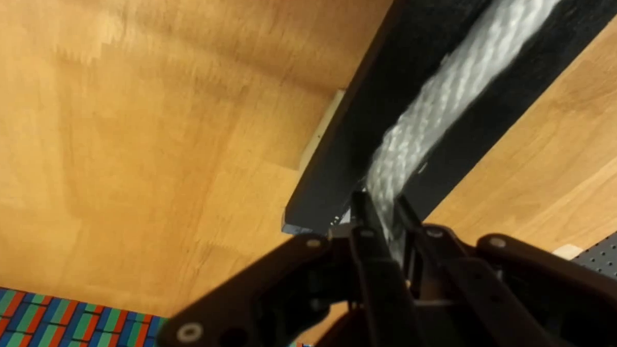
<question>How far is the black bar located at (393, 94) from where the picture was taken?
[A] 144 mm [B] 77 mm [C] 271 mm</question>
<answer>[A]</answer>
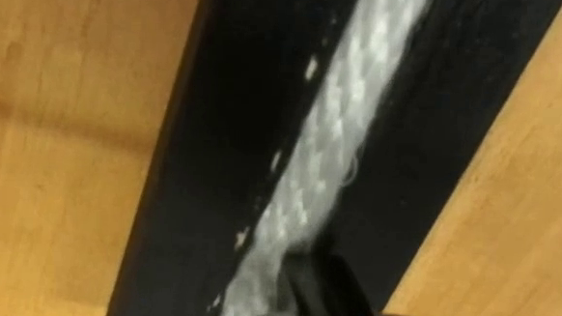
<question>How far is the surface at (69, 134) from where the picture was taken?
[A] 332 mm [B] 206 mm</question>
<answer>[B]</answer>
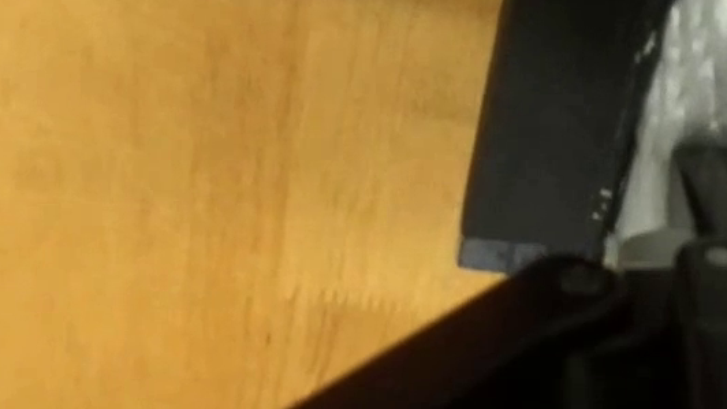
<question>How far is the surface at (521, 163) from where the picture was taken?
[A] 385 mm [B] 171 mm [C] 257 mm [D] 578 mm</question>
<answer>[B]</answer>
